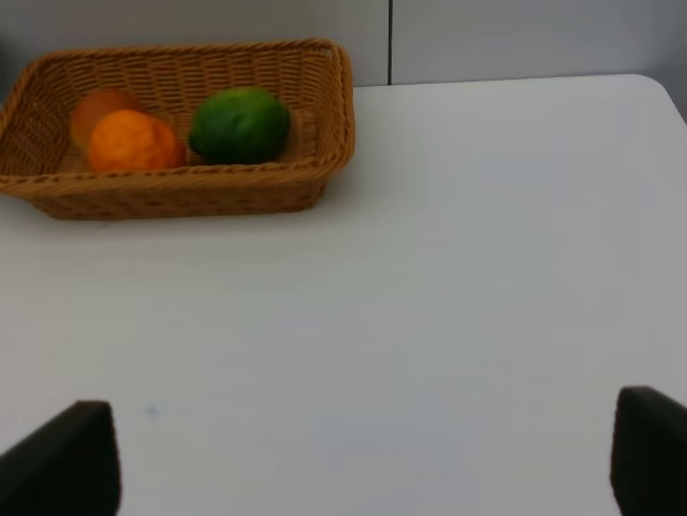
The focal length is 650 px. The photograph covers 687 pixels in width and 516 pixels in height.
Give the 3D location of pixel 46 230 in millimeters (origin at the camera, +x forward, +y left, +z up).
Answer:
(548, 249, 25)

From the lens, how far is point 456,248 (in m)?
0.522

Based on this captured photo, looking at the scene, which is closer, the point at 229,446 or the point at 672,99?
the point at 229,446

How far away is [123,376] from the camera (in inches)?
17.65

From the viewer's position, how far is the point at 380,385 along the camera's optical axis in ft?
1.434

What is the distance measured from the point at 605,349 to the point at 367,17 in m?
0.379

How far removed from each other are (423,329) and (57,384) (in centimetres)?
25.3

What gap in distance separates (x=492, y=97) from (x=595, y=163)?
13.2 centimetres

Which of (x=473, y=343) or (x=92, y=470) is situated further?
(x=473, y=343)

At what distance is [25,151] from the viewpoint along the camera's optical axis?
562mm

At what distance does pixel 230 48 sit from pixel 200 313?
0.894 feet

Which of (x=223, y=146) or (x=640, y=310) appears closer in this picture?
(x=640, y=310)

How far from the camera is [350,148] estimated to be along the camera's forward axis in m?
0.512

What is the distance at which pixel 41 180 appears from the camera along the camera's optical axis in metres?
0.491

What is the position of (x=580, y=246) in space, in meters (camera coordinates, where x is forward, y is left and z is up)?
(0.519, -0.184, 0.011)

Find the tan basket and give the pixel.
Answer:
[184, 188]

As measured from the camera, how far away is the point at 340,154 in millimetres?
508

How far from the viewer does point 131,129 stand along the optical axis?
510 millimetres
